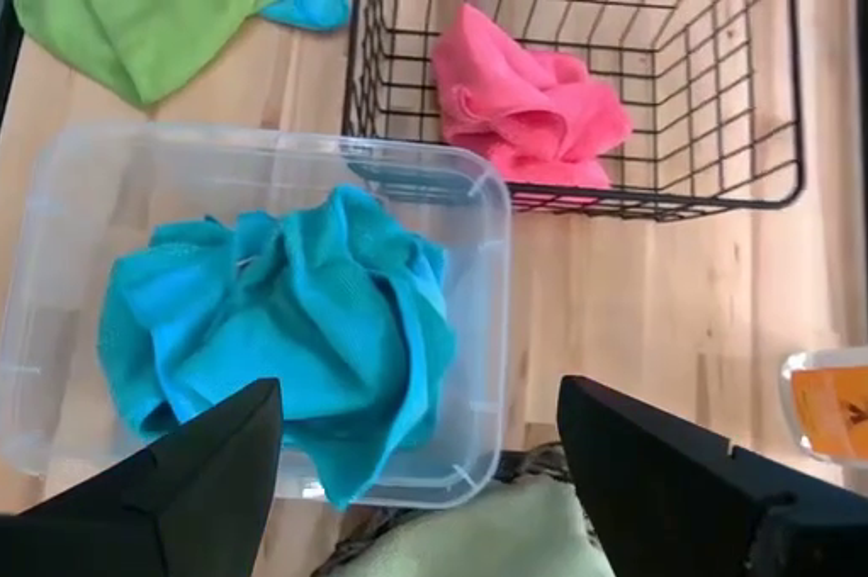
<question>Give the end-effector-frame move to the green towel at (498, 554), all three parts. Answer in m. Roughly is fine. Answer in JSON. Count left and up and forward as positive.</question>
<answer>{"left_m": -0.06, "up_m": -0.18, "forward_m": 0.14}</answer>
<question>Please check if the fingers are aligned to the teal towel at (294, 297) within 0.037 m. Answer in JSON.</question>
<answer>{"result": false}</answer>
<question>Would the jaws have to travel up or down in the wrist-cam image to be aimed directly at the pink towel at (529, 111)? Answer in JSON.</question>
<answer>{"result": "up"}</answer>
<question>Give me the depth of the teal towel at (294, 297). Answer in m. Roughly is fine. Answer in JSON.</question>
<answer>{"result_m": 0.30}</answer>
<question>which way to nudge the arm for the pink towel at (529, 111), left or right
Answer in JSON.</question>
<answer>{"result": "right"}</answer>
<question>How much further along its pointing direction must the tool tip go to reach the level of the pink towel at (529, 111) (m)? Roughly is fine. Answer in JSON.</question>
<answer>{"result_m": 0.31}</answer>
